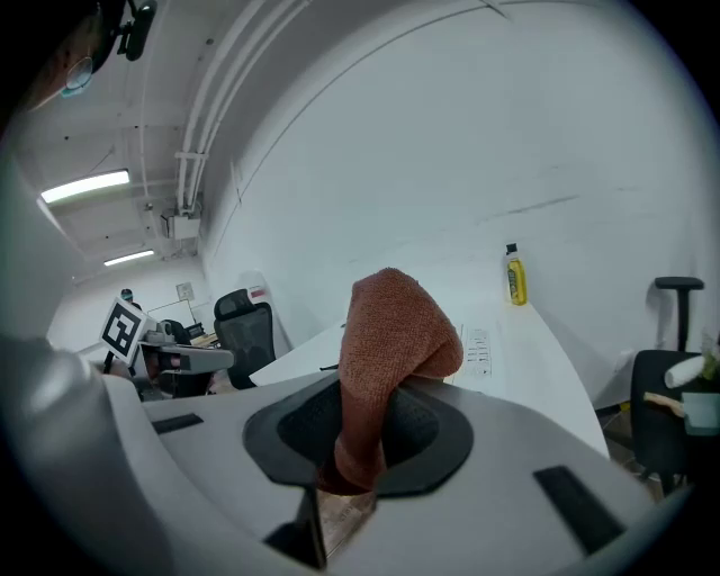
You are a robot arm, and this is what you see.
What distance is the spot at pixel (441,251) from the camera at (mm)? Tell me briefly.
Around 629 millimetres.
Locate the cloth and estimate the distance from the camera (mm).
(389,344), 83 millimetres
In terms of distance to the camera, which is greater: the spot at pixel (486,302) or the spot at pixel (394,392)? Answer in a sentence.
I'd go with the spot at pixel (486,302).
